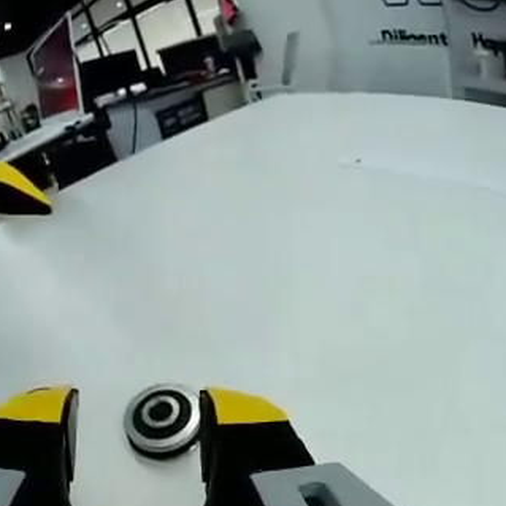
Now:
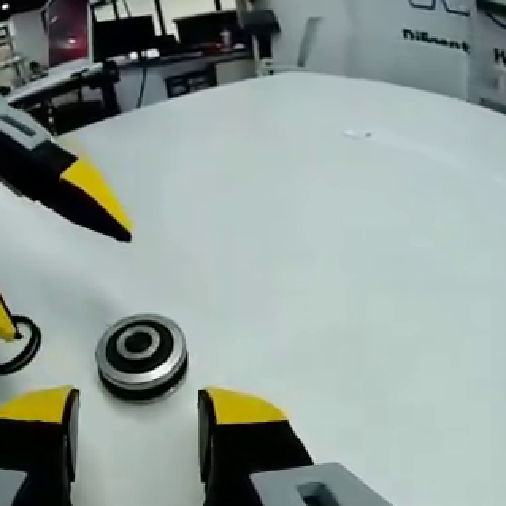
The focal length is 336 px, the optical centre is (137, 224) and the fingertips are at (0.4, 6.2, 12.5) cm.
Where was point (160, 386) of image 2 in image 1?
[181, 447]
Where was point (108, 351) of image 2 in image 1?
[134, 419]
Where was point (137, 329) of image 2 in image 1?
[159, 399]
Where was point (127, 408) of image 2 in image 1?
[153, 466]
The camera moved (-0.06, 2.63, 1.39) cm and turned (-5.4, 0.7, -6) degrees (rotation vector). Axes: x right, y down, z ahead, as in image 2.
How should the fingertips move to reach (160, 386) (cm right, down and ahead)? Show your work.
In image 1: (181, 447)
Lens distortion: too large to triangulate
Depth ≈ 13.3 cm
Right of the camera ≈ 1.0 cm
Down from the camera ≈ 7.0 cm
Offset = (right, down, depth) - fingertips = (1.0, 7.0, 13.3) - (0.4, 6.2, 12.5) = (0.6, 0.8, 0.8) cm
Would the fingertips close on that exact spot? maybe
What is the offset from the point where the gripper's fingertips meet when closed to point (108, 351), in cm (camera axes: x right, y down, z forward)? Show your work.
In image 1: (134, 419)
Lens distortion: too large to triangulate
Depth ≈ 14.8 cm
Right of the camera ≈ -1.4 cm
Down from the camera ≈ 5.9 cm
Offset = (right, down, depth) - fingertips = (-1.4, 5.9, 14.8) - (0.4, 6.2, 12.5) = (-1.8, -0.3, 2.3) cm
Would the fingertips close on that exact spot? no
